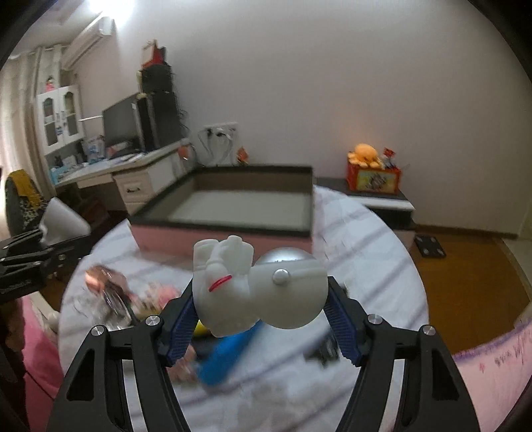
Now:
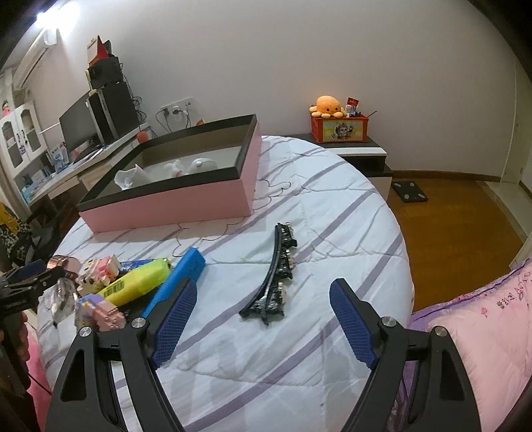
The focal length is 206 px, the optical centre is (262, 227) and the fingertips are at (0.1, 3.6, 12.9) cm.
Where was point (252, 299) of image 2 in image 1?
[314, 345]
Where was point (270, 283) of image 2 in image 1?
[330, 333]
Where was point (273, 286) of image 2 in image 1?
[333, 336]
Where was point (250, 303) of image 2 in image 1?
[312, 348]
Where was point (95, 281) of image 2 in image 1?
[156, 308]
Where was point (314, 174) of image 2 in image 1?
[363, 238]
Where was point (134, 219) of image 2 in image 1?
[190, 249]
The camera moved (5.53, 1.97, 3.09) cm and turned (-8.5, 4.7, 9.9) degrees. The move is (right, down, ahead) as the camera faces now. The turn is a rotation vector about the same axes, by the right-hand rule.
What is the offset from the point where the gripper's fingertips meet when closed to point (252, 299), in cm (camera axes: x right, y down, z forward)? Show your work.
Match in image 1: (314, 345)
Lens distortion: too large to triangulate
Estimated depth ≈ 14.0 cm
Right of the camera ≈ -0.7 cm
Down from the camera ≈ 5.1 cm
From the fingertips = (right, down, depth) - fingertips = (-0.7, 5.1, 14.0) - (0.1, 3.6, 12.9) = (-0.8, 1.5, 1.1) cm
Between the fingers? maybe
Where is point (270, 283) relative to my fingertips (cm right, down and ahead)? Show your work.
Match in image 1: (330, 333)
Lens distortion: too large to triangulate
Estimated depth ≈ 14.6 cm
Right of the camera = (x - centre x) × depth / focal length = (270 - 262) × 14.6 / 206 = 0.6 cm
Down from the camera = (y - centre y) × depth / focal length = (283 - 227) × 14.6 / 206 = 4.0 cm
From the fingertips = (right, down, depth) - fingertips = (0.6, 4.0, 14.6) - (0.1, 3.6, 12.9) = (0.5, 0.4, 1.7) cm
Between the fingers? no
